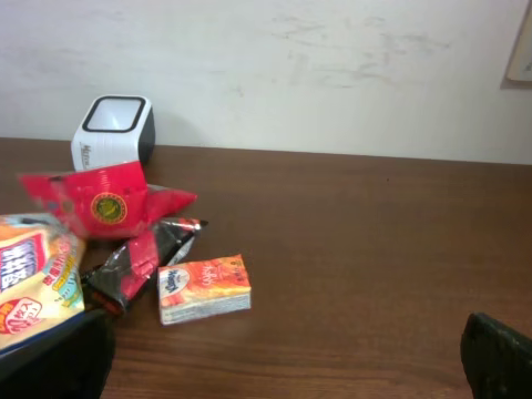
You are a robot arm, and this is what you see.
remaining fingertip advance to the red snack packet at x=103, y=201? about 0.209 m
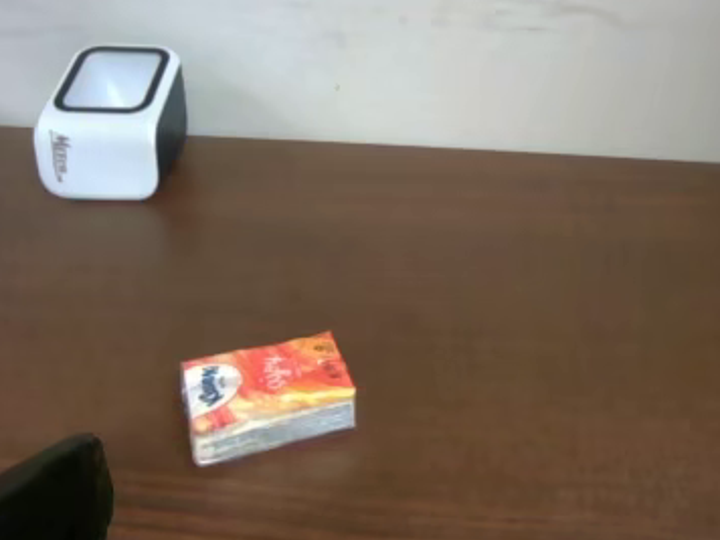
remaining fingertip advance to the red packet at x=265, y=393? about 0.168 m
